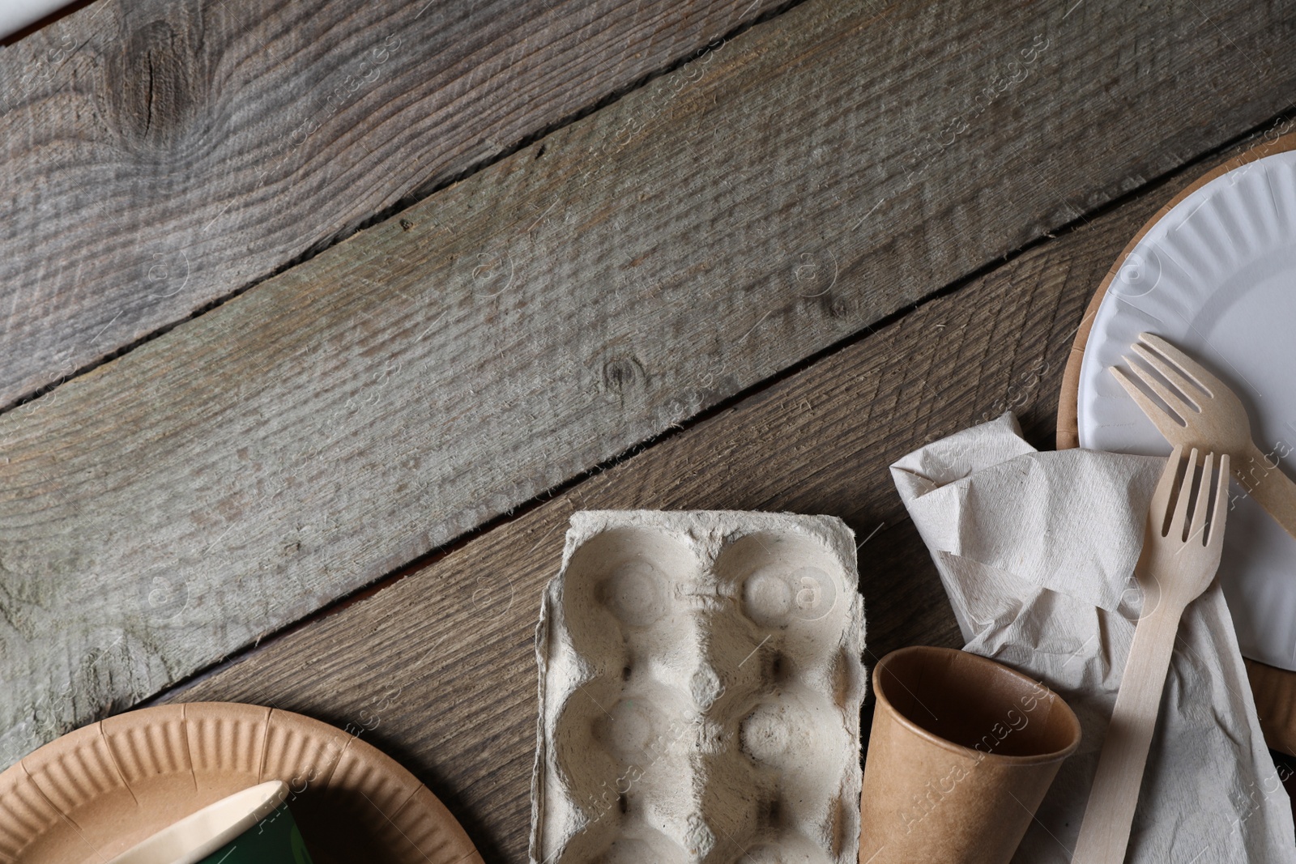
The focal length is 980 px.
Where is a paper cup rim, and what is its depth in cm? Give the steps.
Pixel: (959, 746)
Edges: (874, 671), (1079, 746)
Span in pixels = sqrt((1079 - 874)^2 + (746 - 671)^2) = 218 px
Actual span: about 6.8 cm
Depth = focal length * actual span / span in pixels = 980 * 6.8 / 218 = 30.6 cm
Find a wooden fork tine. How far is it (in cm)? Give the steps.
Pixel: (1183, 498)
Edges: (1176, 539), (1195, 447)
Span in pixels = sqrt((1195 - 1176)^2 + (539 - 447)^2) = 94 px
Actual span: about 3.3 cm
Depth = focal length * actual span / span in pixels = 980 * 3.3 / 94 = 34.4 cm
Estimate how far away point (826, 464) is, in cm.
37.9
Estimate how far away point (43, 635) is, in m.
0.380
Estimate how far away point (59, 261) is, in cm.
37.9
